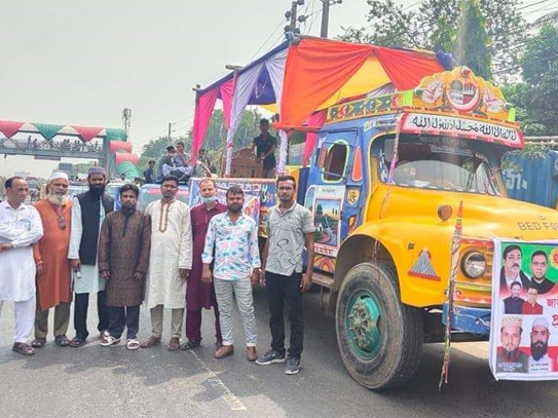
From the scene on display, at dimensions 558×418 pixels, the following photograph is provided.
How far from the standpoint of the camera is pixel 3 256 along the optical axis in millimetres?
4998

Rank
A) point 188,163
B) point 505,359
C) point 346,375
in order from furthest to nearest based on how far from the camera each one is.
point 188,163, point 346,375, point 505,359

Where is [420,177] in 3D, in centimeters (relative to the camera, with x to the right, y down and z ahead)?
(132, -30, 514)

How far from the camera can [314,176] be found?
232 inches

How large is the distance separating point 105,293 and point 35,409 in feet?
5.81

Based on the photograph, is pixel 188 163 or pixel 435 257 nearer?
pixel 435 257

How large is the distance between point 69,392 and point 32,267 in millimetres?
1468

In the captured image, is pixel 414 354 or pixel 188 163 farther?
pixel 188 163

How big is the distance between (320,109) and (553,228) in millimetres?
4189

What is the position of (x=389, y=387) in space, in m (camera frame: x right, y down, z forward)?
(0.86, 1.39, 4.30)

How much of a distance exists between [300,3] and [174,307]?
14.6 meters

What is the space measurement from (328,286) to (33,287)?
2807 millimetres

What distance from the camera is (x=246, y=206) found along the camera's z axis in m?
7.11

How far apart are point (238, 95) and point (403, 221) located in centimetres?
623

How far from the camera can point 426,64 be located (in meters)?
8.60

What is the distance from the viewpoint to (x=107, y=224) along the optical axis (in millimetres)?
5413

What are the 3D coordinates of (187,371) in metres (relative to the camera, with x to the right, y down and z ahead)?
(-0.81, 1.44, 4.83)

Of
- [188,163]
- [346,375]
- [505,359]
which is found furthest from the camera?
[188,163]

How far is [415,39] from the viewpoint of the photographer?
71.9 feet

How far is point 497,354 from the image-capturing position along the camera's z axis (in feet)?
11.8

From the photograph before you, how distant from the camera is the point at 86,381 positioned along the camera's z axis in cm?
444

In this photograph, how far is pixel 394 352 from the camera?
4.17 m
